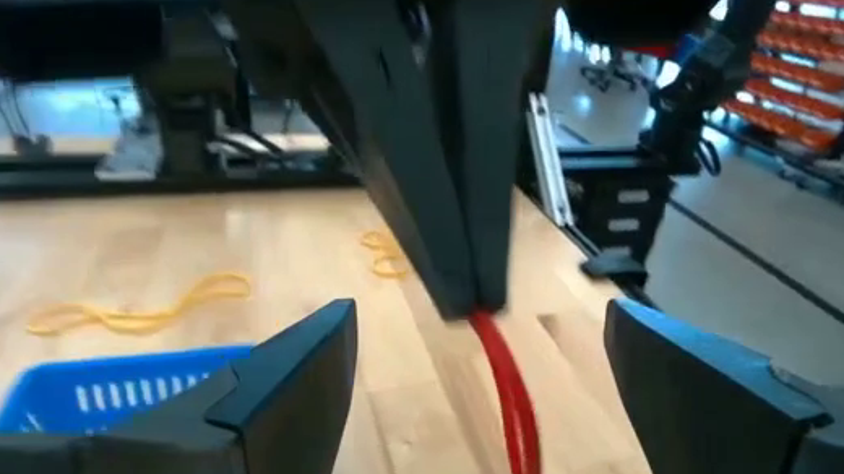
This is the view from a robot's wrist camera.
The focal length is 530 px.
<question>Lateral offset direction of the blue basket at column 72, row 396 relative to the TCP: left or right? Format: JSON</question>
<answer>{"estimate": "left"}</answer>
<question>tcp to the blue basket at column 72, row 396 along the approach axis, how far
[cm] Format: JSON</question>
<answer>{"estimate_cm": 10.9}</answer>
